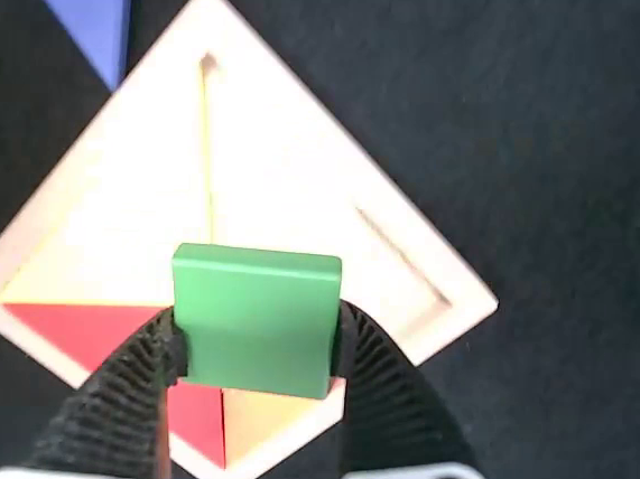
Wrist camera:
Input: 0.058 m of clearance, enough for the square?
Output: yes
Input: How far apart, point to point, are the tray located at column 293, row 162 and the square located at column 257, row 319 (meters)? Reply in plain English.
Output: The actual distance between the tray and the square is close to 0.055 m.
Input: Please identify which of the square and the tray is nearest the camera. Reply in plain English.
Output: Of the square and the tray, the lower depth value goes to the square.
